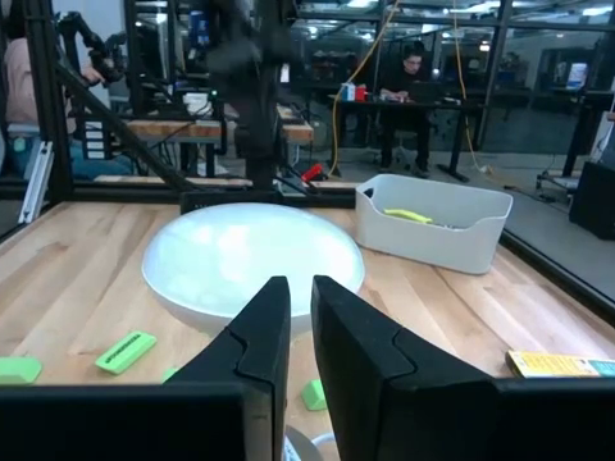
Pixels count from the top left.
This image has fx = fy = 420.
What distance lies between the orange-yellow box at (584, 366) and the tips of the gripper?
Answer: 370 mm
